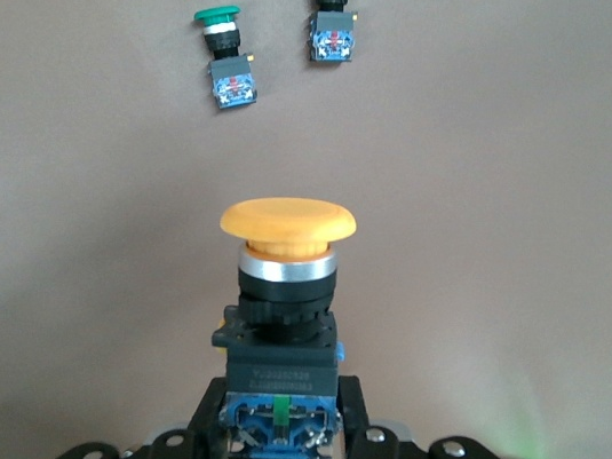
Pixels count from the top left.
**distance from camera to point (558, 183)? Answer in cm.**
roughly 49.6cm

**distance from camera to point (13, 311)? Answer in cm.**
roughly 42.2cm

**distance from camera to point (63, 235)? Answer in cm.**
roughly 41.0cm

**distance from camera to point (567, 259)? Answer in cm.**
roughly 53.0cm

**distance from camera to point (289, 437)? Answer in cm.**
roughly 13.3cm

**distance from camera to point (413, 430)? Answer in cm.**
roughly 56.6cm

